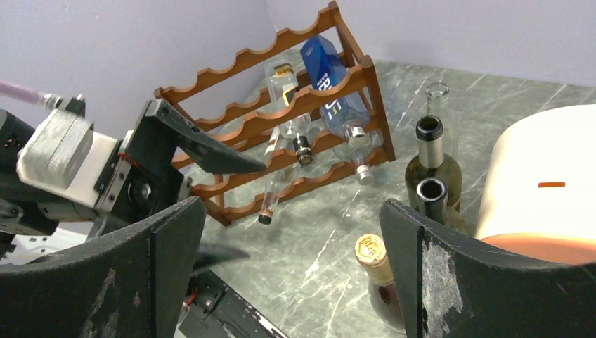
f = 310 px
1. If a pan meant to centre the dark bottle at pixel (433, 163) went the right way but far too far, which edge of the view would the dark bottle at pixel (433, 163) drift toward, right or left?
left
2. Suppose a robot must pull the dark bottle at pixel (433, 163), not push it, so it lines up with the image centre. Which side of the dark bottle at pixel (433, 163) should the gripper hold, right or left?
left
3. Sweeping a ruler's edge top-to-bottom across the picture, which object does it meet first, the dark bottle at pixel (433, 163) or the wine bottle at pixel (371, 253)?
the dark bottle
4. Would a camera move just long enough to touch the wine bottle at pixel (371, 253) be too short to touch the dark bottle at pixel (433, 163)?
yes
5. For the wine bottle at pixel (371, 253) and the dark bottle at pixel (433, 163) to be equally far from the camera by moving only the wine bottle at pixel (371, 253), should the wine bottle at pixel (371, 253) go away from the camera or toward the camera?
away from the camera
